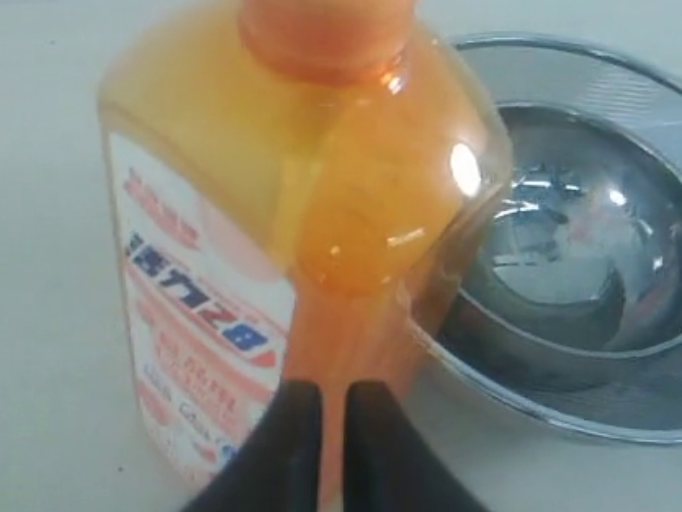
How far into the scene is pixel (404,187), counting from the camera? Give it in millimeters. Just the number.
176
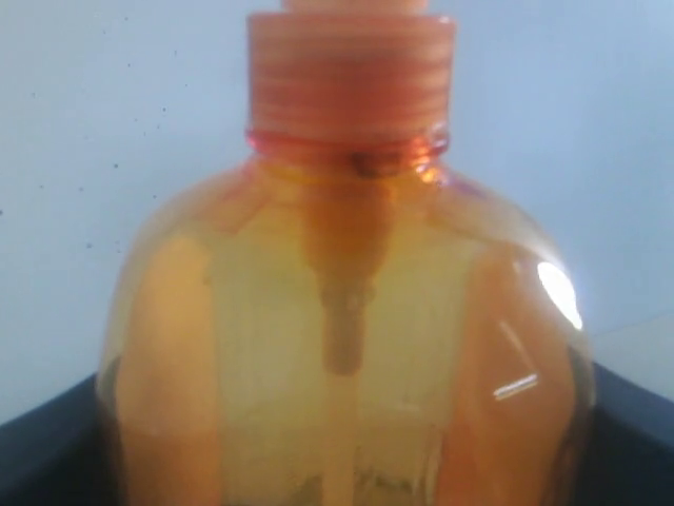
How far into the scene is pixel (187,113), counting from the camera? Give it in millimeters. Just the number.
458
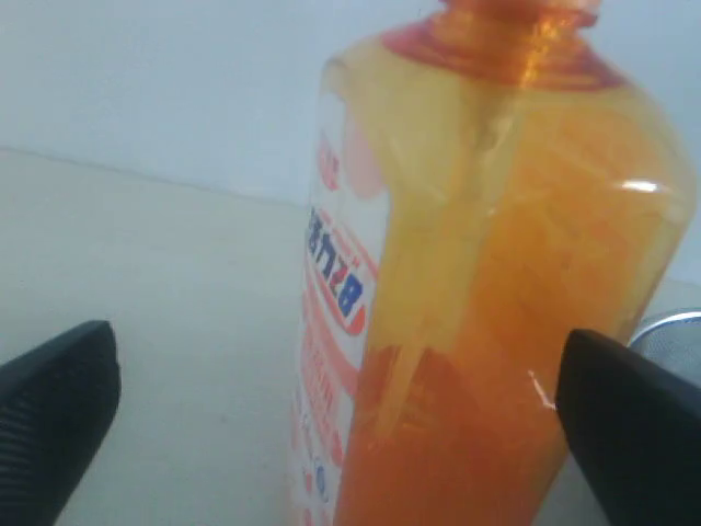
How far into the scene is pixel (36,225), counting from the camera? Give it in millimeters. Just the number.
415
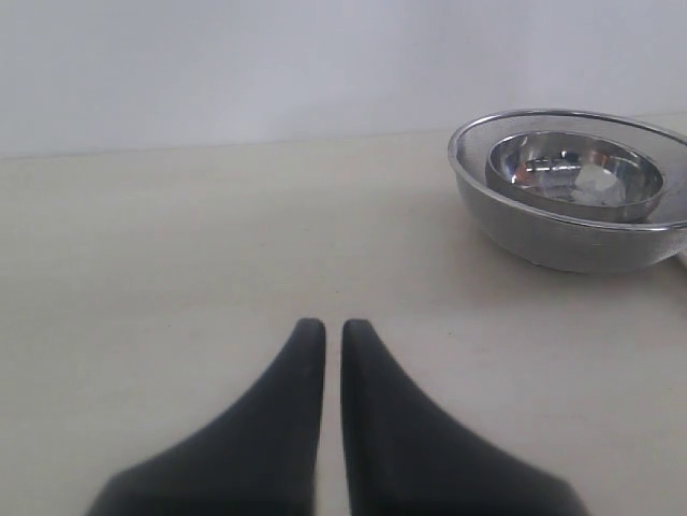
How far into the scene is pixel (272,464), counting from the camera? Give it in millimeters. Just the number.
59
